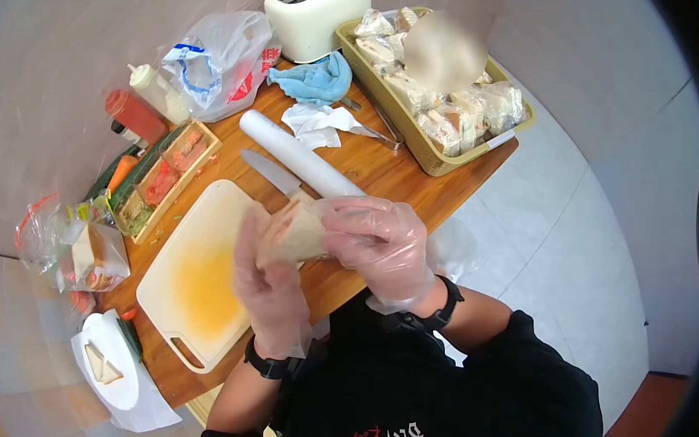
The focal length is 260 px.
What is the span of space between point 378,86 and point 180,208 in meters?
0.441

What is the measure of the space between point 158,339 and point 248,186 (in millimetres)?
372

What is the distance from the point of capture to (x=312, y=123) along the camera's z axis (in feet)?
1.303

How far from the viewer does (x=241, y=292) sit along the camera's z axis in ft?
0.746

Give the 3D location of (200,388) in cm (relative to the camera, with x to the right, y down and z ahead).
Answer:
(-28.2, 33.5, 36.9)

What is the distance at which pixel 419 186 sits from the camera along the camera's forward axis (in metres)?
0.446

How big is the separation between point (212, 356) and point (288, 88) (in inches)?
19.88

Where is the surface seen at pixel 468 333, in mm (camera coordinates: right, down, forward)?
(167, 153, 307)

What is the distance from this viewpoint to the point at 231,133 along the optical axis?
19.00 inches

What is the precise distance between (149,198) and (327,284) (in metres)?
0.385

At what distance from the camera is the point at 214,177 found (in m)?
0.461

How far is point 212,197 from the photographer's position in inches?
17.35

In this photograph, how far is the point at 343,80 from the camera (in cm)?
41.7

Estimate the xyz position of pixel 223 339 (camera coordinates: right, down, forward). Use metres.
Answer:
(-0.219, 0.216, 0.387)

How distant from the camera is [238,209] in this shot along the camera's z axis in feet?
1.424

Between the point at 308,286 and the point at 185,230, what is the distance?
0.858 feet

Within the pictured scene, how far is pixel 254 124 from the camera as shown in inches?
17.12

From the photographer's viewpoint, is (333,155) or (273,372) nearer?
(273,372)

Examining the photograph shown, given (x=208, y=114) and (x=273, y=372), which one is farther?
(x=208, y=114)

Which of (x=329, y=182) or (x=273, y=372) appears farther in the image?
(x=329, y=182)

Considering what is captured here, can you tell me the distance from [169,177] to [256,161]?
7.20 inches
